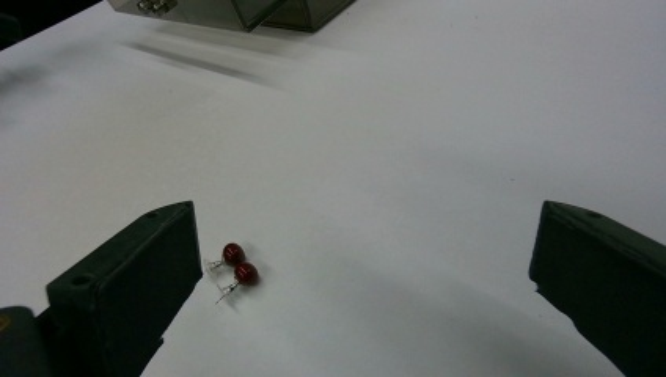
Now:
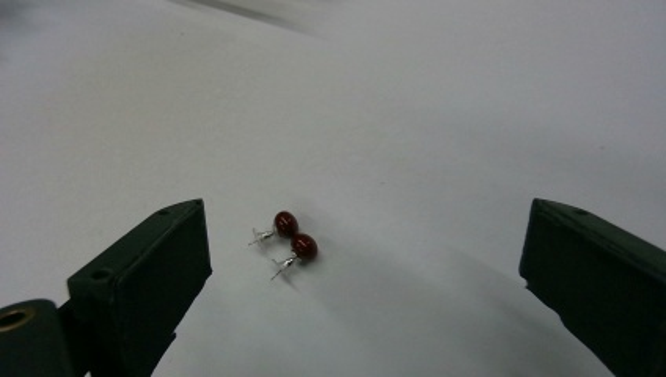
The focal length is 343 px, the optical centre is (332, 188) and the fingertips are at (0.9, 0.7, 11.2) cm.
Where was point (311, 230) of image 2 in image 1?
[257, 259]
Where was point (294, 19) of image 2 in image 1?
[264, 75]
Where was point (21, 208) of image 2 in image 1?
[14, 246]
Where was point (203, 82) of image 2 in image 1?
[182, 132]
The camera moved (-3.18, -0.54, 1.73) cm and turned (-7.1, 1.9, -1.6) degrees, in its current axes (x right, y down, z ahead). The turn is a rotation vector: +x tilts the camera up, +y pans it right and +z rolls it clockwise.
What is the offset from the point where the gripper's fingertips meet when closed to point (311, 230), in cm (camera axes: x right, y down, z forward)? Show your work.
In image 1: (257, 259)
Lens distortion: small
With the camera's turn undone = (257, 259) rotated by (7.1, -1.9, 1.6) degrees = (245, 214)
Parallax in x = 245 − 311 = -66 px
Pixels from centre = 245 − 332 = -87 px
Depth = (focal length × move right − pixels from centre × move ahead) / parallax = (343 × (-3.18) − (-87) × 1.73) / (-66) = (-1090.74 − (-150.51)) / (-66) = -940.23 / (-66) = 14.2 cm
Right of the camera = (x − centre x) × depth / focal length = (311 − 332) × 14.2 / 343 = -0.9 cm
Down from the camera = (y − centre y) × depth / focal length = (230 − 188) × 14.2 / 343 = 1.7 cm
Offset = (right, down, depth) − fingertips = (-0.9, 1.7, 14.2) − (0.9, 0.7, 11.2) = (-1.8, 1.0, 3.0) cm
Is that point where the fingertips would close? no
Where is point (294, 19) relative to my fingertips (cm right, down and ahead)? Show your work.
In image 1: (264, 75)
Lens distortion: small
With the camera's turn undone = (264, 75) rotated by (7.1, -1.9, 1.6) degrees = (252, 22)
Parallax in x = 252 − 294 = -42 px
Pixels from centre = 252 − 332 = -80 px
Depth = (focal length × move right − pixels from centre × move ahead) / parallax = (343 × (-3.18) − (-80) × 1.73) / (-42) = (-1090.74 − (-138.4)) / (-42) = -952.34 / (-42) = 22.7 cm
Right of the camera = (x − centre x) × depth / focal length = (294 − 332) × 22.7 / 343 = -2.5 cm
Down from the camera = (y − centre y) × depth / focal length = (19 − 188) × 22.7 / 343 = -11.2 cm
Offset = (right, down, depth) − fingertips = (-2.5, -11.2, 22.7) − (0.9, 0.7, 11.2) = (-3.4, -11.9, 11.5) cm
Is that point where the fingertips would close? no
